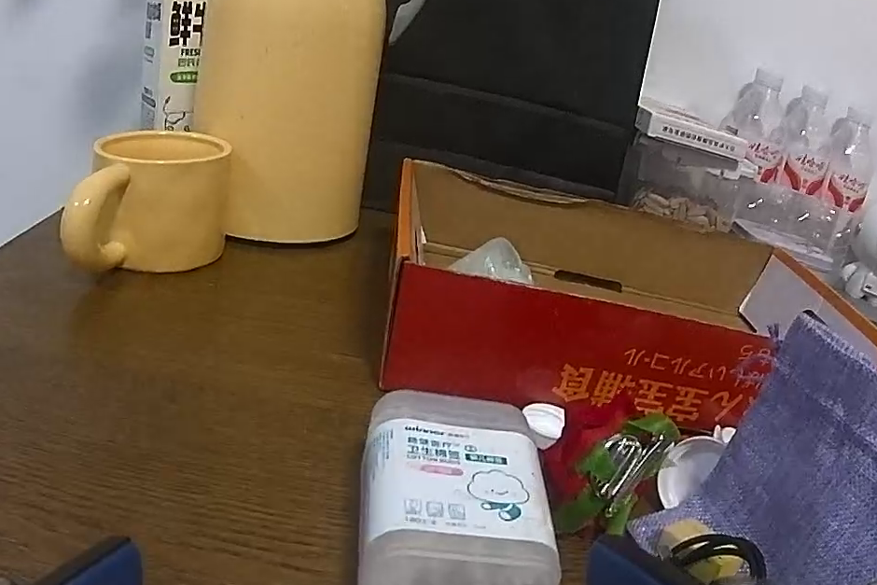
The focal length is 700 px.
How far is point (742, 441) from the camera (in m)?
0.265
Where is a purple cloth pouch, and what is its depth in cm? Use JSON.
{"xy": [834, 469], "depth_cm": 22.0}
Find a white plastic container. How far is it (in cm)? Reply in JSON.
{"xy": [455, 520], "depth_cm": 21.5}
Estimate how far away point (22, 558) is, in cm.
22.2
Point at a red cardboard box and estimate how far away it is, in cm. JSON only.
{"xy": [678, 284], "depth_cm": 54.3}
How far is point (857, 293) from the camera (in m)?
0.670
